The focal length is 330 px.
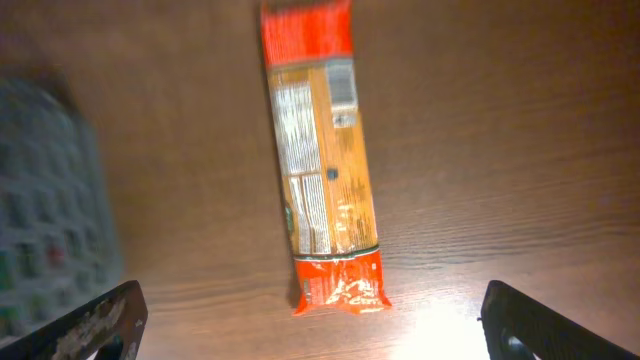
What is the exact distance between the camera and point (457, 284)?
0.335m

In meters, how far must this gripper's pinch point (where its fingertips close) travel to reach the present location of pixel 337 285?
0.220

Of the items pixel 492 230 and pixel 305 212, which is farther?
pixel 492 230

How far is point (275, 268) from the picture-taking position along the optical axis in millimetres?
340

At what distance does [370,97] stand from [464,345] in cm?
27.7

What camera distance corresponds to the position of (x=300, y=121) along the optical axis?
11.80 inches

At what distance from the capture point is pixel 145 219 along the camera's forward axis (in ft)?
1.118

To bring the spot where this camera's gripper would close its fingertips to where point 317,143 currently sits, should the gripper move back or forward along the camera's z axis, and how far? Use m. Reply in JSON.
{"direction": "forward", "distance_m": 0.205}

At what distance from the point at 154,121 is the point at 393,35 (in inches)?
10.17

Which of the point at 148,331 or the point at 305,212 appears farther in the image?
the point at 148,331

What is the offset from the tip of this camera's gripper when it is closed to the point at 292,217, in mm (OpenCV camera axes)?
(-24, 2, 221)

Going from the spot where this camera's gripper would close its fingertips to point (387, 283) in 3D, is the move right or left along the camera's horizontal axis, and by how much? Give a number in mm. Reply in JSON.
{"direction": "right", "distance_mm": 73}

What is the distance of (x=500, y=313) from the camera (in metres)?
0.085

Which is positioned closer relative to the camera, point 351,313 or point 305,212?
point 305,212

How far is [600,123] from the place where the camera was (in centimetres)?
32.0

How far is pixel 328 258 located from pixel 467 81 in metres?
0.222

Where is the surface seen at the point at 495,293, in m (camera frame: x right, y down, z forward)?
(0.049, 0.031, 0.088)

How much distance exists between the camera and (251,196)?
0.336 m

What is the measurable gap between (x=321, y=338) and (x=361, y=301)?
72 millimetres

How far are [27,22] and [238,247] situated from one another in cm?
31.7

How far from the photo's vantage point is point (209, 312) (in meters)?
0.345

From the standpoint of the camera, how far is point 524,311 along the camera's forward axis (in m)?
0.076

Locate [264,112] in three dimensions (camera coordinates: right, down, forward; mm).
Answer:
(-53, -68, 330)

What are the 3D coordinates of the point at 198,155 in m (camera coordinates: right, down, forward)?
(-0.123, -0.024, 0.335)

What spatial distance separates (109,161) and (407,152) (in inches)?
12.18
